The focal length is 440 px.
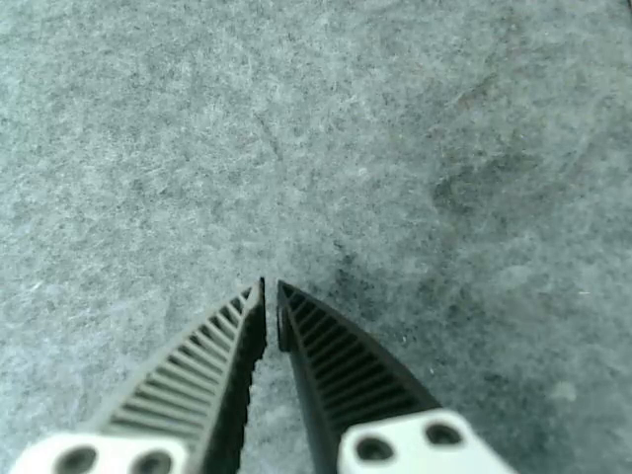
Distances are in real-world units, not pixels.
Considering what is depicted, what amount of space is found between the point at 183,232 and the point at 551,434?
152 millimetres

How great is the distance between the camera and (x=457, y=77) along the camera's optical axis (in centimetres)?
17.6

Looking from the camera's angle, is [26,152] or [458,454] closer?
[458,454]

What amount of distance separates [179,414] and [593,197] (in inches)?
6.23

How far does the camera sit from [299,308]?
0.123 metres

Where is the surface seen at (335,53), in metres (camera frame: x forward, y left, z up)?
(0.183, -0.008, 0.076)

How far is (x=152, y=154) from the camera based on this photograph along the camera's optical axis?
0.184 meters

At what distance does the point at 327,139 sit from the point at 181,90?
66 millimetres

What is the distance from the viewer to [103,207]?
0.598ft

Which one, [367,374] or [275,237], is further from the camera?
[275,237]

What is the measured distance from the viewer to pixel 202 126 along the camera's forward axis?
0.602 feet

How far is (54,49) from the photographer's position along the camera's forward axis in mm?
196

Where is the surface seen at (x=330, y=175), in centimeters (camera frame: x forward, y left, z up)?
(17.5, -0.6, 2.6)

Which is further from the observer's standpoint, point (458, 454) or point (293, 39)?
point (293, 39)

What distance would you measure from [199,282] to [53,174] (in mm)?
79

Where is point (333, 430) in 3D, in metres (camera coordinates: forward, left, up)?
(0.084, -0.003, -0.035)

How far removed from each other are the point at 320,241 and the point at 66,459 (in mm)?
113

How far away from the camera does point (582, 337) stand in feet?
0.515

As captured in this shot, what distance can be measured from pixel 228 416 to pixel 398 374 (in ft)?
0.120

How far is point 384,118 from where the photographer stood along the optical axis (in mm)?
176

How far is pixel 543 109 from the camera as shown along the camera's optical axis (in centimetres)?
17.2
